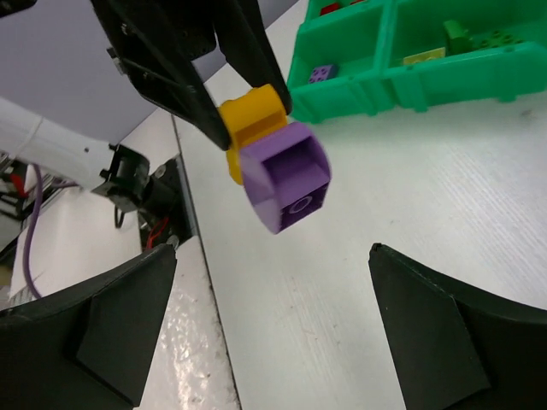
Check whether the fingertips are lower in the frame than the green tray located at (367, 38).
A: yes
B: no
A
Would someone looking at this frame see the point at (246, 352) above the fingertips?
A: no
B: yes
A
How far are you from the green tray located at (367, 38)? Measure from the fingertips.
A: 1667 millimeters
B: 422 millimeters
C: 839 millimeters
B
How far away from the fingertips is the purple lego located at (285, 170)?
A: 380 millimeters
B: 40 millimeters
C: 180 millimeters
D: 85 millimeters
B
